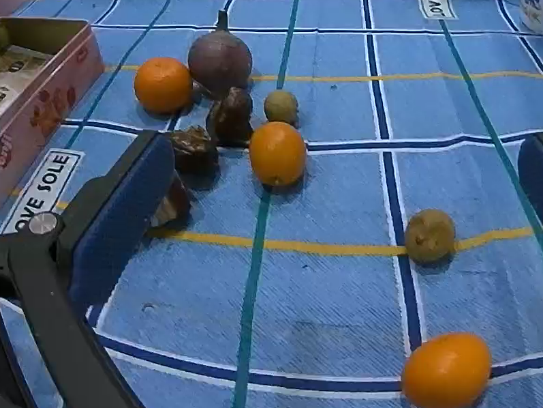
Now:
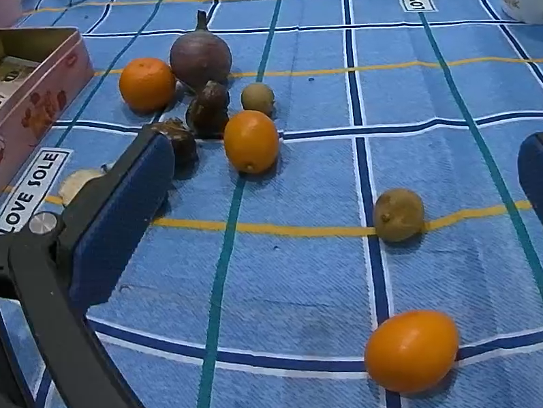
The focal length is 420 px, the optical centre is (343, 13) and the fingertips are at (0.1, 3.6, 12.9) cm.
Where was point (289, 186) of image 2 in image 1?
[317, 201]
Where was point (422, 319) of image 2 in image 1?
[458, 343]
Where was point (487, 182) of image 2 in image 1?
[514, 203]
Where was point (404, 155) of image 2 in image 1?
[431, 172]
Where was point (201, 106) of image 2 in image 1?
[224, 113]
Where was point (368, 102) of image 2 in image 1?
[394, 113]
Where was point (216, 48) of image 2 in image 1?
[238, 51]
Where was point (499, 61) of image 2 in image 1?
[521, 76]
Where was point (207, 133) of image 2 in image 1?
[228, 141]
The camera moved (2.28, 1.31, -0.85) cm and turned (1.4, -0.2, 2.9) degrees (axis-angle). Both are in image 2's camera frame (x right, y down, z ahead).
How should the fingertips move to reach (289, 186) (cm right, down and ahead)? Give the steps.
Match in image 1: (317, 201)
Lens distortion: large, but it mostly cancels out here
Corrected for the turn = (317, 201) rotated by (-1.4, 0.2, -2.9) degrees = (328, 214)
Parallax in x = 328 - 289 = 39 px
Pixels from centre = 328 - 343 = -15 px
Depth = (focal length * move right - pixels from centre * move ahead) / parallax = (420 * 2.28 - (-15) * (-0.85)) / 39 = (957.6 - 12.75) / 39 = 944.85 / 39 = 24.2 cm
Right of the camera: about -3.3 cm
Down from the camera: about 10.7 cm
From the fingertips = (right, down, depth) - fingertips = (-3.3, 10.7, 24.2) - (0.1, 3.6, 12.9) = (-3.4, 7.1, 11.3) cm
Between the fingers? no
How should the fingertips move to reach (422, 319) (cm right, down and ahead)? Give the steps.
Match in image 1: (458, 343)
Lens distortion: too large to triangulate
Depth: about 12.9 cm
Right of the camera: about 3.0 cm
Down from the camera: about 11.9 cm
From the fingertips = (right, down, depth) - fingertips = (3.0, 11.9, 12.9) - (0.1, 3.6, 12.9) = (2.9, 8.3, 0.0) cm
Between the fingers? no
